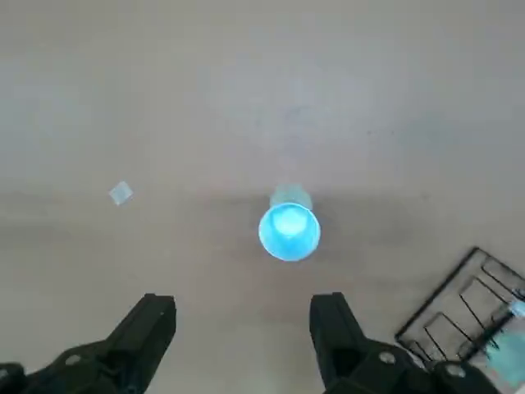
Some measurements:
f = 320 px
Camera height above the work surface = 556 mm.
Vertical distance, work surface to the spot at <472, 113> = 0 mm.
